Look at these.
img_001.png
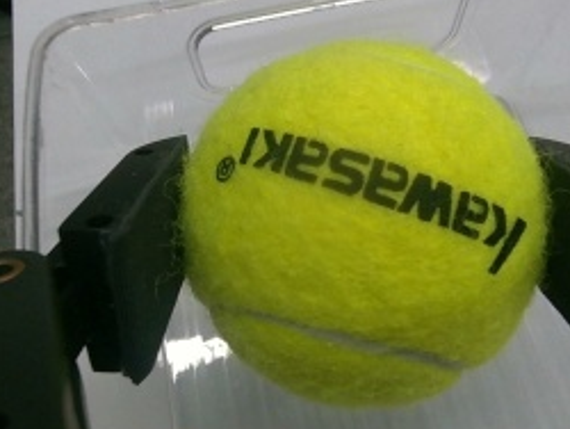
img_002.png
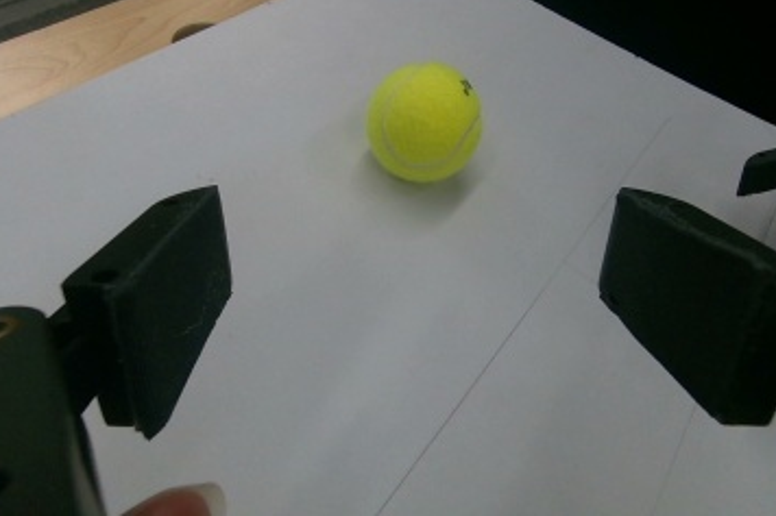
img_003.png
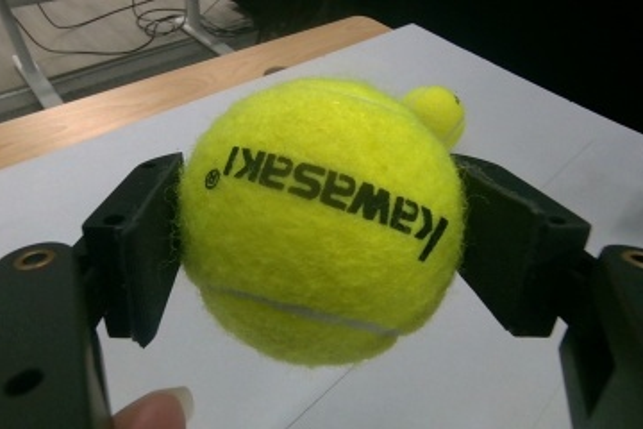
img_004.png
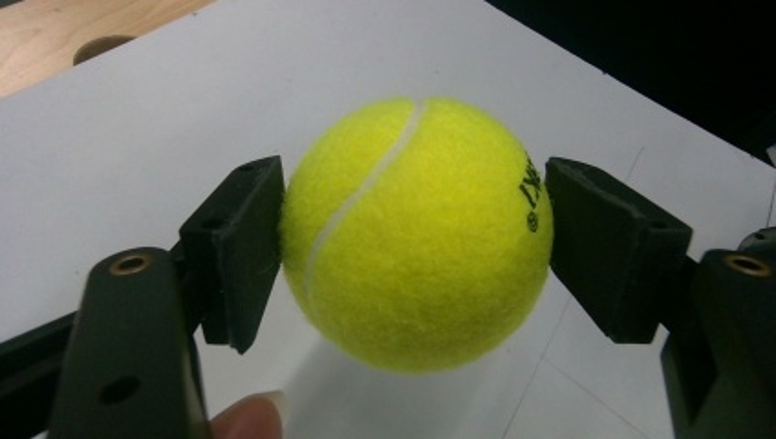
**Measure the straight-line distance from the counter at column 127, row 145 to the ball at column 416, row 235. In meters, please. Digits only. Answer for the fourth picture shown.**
0.196

